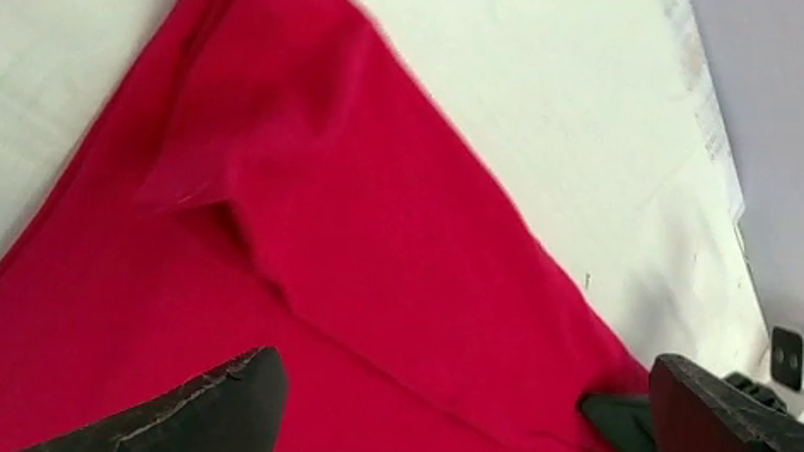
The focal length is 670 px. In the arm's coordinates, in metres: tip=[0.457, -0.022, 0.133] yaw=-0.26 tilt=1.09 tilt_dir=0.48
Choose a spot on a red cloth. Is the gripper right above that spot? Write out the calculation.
Red cloth: pixel (267, 190)
Where the gripper would land: (190, 295)
Gap right in the picture ≈ 0.024 m
Gap up in the picture ≈ 0.032 m
Picture right, in the arm's axes = (cos(yaw), sin(yaw)) = (cos(-0.26), sin(-0.26)) = (0.966, -0.257)
Picture up, in the arm's axes = (-sin(yaw), cos(yaw)) = (0.257, 0.966)
Move = gap right × picture right + gap up × picture up = 0.024 × (0.966, -0.257) + 0.032 × (0.257, 0.966) = (0.031, 0.025) m
Goal = tip + move = (0.457, -0.022) + (0.031, 0.025) = (0.488, 0.003) m
Distance to move = √(0.031² + 0.025²) = 0.040 m
Lined up (within 0.02 m)? 0.040 ≥ 0.02, so no
